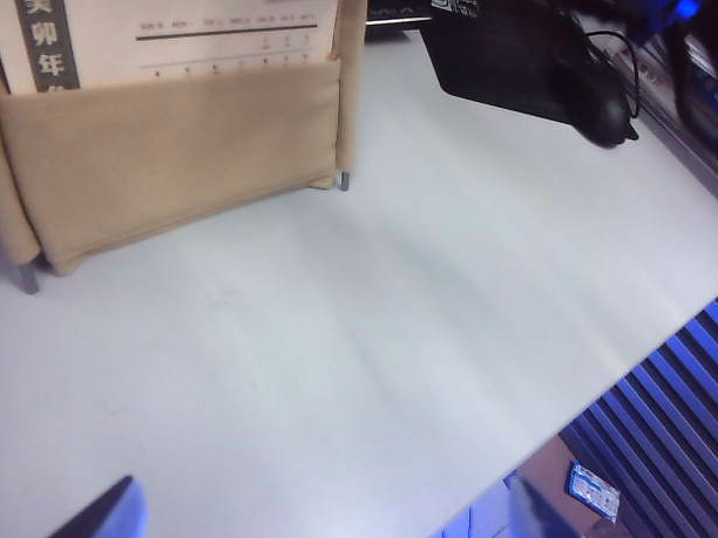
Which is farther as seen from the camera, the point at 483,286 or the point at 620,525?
the point at 620,525

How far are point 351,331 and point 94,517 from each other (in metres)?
0.216

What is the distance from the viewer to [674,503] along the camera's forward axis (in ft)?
2.901

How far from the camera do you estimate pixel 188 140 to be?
0.861 ft

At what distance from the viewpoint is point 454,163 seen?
0.425 metres

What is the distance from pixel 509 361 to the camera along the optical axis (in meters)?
0.325

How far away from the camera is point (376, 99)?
1.431 ft

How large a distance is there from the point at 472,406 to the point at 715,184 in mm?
477

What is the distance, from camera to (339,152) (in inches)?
13.50

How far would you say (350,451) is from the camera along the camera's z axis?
255mm

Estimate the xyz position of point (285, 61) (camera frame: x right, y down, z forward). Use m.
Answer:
(-0.039, -0.110, 0.284)

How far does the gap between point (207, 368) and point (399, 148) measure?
23.3 cm

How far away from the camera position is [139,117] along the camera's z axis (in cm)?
23.9

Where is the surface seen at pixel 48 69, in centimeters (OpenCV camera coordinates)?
(-11.8, -7.6, 20.8)

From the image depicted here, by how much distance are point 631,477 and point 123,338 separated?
99.3 cm

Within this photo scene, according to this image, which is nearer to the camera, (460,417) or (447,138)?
(460,417)

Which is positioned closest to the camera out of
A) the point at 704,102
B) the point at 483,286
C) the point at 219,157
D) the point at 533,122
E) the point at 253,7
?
the point at 253,7

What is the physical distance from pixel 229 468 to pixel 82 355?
0.265ft

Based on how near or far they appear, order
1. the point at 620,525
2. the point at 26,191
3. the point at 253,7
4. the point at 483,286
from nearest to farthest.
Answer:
the point at 26,191, the point at 253,7, the point at 483,286, the point at 620,525

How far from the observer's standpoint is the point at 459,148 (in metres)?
0.440

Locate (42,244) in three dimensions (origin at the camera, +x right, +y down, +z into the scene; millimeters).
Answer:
(-136, -11, 235)

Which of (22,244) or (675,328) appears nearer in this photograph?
(22,244)

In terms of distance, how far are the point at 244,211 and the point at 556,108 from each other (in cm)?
37.5
